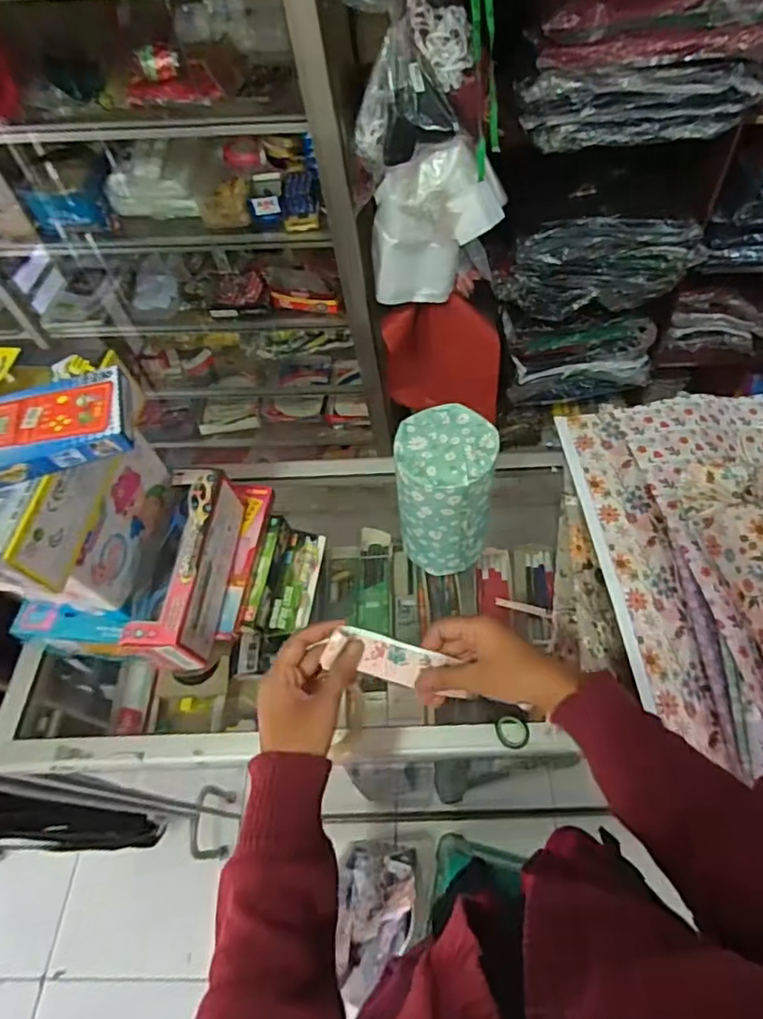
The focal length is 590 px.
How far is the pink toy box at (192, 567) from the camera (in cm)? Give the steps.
Edges: (224, 475), (161, 666)
True span: about 21.8 cm
Apparent span = sqrt((224 - 161)^2 + (666 - 475)^2) = 201 px
Distance from the camera = focal length * true span / apparent span = 590 * 21.8 / 201 = 64.0 cm
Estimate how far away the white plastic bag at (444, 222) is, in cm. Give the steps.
Edges: (439, 142), (439, 304)
True span: about 31.2 cm
Apparent span = 304 - 142 = 162 px
Distance from the camera = focal length * true span / apparent span = 590 * 31.2 / 162 = 113.6 cm
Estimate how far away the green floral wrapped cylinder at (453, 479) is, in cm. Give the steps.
Edges: (446, 404), (446, 576)
True span: about 19.9 cm
Apparent span = 576 - 404 = 172 px
Distance from the camera = focal length * true span / apparent span = 590 * 19.9 / 172 = 68.3 cm
